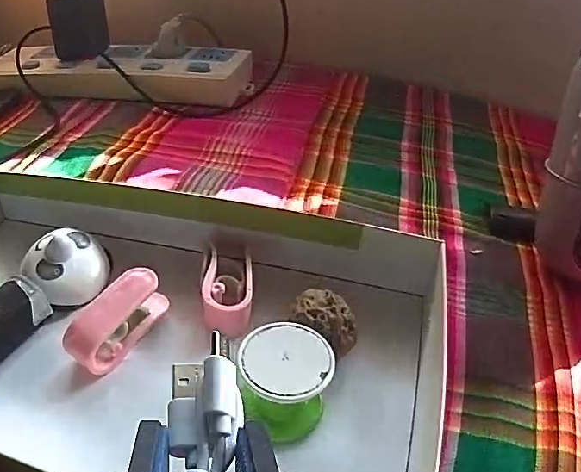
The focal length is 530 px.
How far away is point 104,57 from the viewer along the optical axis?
1.336 feet

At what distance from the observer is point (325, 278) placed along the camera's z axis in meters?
0.26

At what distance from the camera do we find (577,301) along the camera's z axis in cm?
26.5

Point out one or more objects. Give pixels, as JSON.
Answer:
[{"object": "shallow box", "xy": [427, 348]}]

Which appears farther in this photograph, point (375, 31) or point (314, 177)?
point (375, 31)

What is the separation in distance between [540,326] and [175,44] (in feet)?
1.18

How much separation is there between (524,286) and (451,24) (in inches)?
10.91

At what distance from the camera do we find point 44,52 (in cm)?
46.1

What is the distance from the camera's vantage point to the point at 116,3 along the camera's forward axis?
501 millimetres

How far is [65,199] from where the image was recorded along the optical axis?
0.26 m

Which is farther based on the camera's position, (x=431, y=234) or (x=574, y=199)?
(x=431, y=234)

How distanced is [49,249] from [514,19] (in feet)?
1.38

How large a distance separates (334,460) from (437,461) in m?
0.05

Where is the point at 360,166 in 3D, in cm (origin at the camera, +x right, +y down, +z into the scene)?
(4.7, -4.7, 35.2)

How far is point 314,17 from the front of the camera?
473mm

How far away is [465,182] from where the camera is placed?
0.35 m

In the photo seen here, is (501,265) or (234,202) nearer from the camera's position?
(234,202)

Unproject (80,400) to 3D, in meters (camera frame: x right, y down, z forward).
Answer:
(-0.083, 0.066, 0.193)
